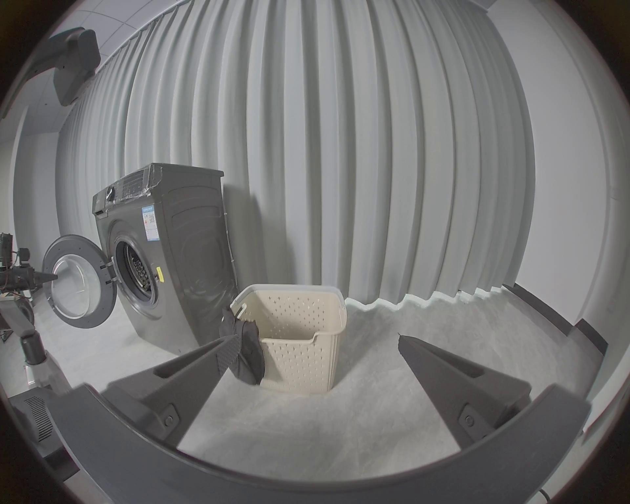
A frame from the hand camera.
Question: Estimate how far from the lens the spot at pixel [200, 259] is. I need it in millimeters. Roughly is fine. Digits only.
Answer: 616

Question: Is the spot at pixel [332, 397] more in the foreground than the spot at pixel [286, 336]? True or false?
Answer: true

Question: Measure the spot at pixel [286, 336] to the spot at pixel [321, 176], straight line. I need it in millimeters. Roughly is fine. Digits only.
Answer: 837

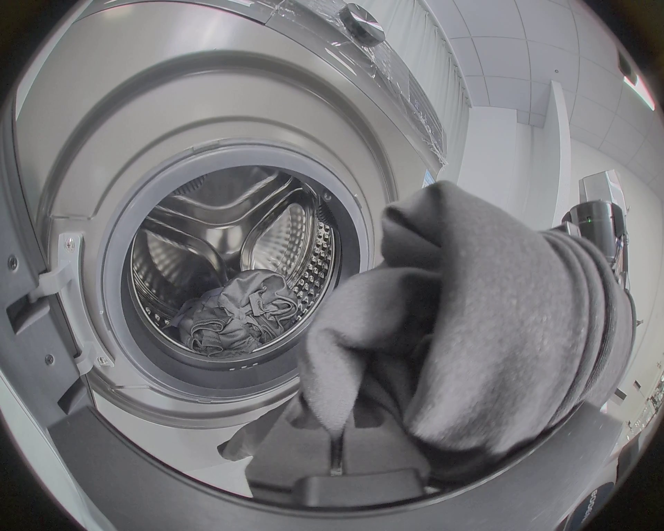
Question: Estimate how far from the lens the spot at pixel [392, 161] is. I need it in millimeters. Roughly is fine. Digits only.
Answer: 216

Question: Is the spot at pixel [260, 234] more in the foreground than the spot at pixel [262, 389]? True or false?
Answer: false

Question: Measure the spot at pixel [260, 234] to the spot at pixel [354, 225], straight line. I need it in millimeters. Roughly is fine. Digits only.
Answer: 300

